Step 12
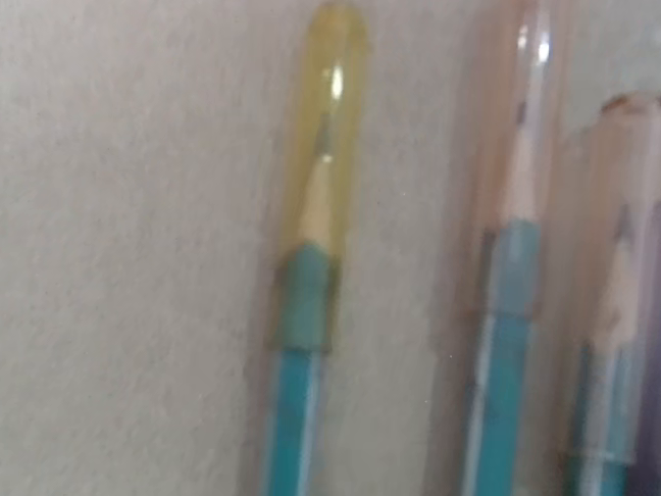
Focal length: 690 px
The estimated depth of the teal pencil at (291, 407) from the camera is ten centimetres.
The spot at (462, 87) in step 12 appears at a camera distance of eleven centimetres.
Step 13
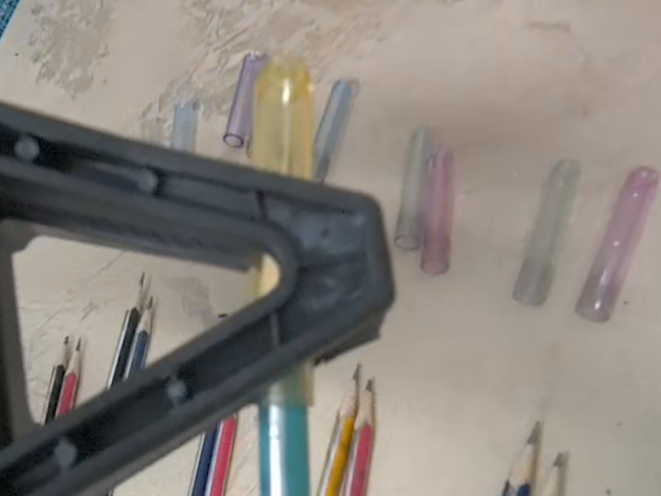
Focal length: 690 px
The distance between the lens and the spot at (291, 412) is ten centimetres.
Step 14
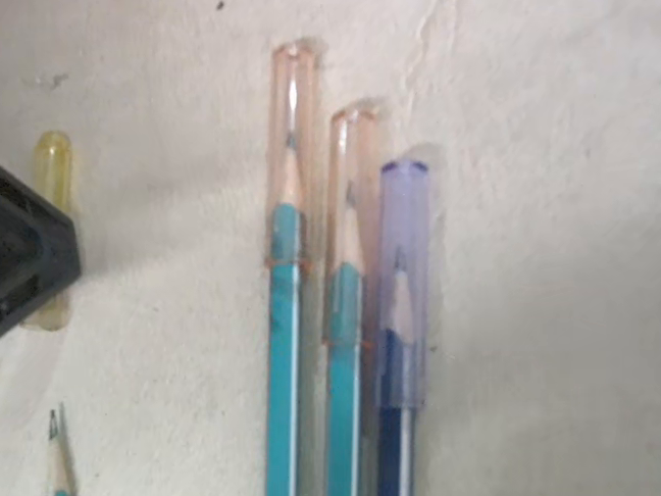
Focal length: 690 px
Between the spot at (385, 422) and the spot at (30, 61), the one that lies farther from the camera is the spot at (30, 61).
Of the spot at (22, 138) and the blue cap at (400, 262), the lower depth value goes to the blue cap at (400, 262).
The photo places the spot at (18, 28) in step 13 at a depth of fifty-four centimetres.
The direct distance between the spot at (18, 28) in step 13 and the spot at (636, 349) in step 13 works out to fifty centimetres.
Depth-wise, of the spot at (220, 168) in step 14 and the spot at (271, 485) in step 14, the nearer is the spot at (271, 485) in step 14.
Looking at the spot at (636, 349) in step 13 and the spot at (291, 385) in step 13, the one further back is the spot at (636, 349) in step 13.
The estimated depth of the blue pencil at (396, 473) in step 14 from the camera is fourteen centimetres.
